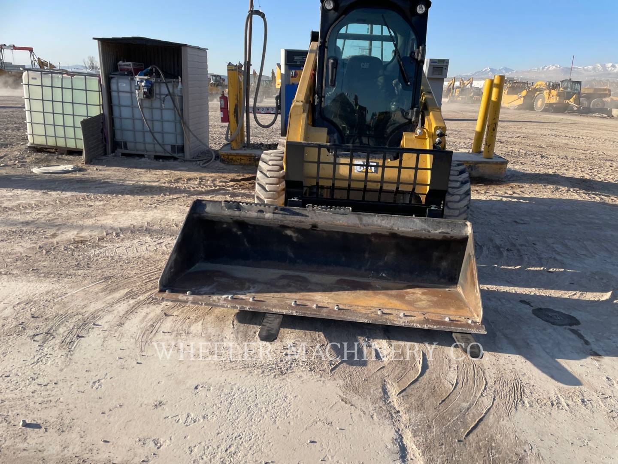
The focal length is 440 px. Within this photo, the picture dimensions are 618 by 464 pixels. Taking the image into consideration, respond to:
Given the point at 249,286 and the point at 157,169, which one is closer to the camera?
the point at 249,286

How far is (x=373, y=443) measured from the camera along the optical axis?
248 centimetres

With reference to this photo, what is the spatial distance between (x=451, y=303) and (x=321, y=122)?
265cm

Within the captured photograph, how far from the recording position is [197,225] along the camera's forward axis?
13.1 feet

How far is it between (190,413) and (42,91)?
937 cm

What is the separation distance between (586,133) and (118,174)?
60.5 ft

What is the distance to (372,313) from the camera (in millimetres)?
3291

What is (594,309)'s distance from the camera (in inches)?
159

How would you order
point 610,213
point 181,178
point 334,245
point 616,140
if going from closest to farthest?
point 334,245, point 610,213, point 181,178, point 616,140

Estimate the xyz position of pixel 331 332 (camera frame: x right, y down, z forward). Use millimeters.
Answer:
(180, 799, 3504)

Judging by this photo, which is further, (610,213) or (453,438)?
(610,213)

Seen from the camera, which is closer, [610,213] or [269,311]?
[269,311]

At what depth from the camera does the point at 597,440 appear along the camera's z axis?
2562 millimetres

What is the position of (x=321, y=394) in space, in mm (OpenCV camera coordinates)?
(82, 1048, 2842)

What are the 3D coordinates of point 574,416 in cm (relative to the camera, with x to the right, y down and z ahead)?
(165, 115, 274)

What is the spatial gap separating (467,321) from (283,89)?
7.68m

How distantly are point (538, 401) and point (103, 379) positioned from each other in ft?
9.30

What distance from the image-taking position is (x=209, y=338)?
3.35 m

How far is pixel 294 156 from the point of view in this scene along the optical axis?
4176 mm

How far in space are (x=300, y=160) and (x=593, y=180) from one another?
8.12 meters

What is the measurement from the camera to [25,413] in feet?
8.41

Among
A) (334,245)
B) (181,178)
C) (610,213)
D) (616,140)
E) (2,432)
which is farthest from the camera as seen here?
(616,140)

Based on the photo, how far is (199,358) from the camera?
3119mm
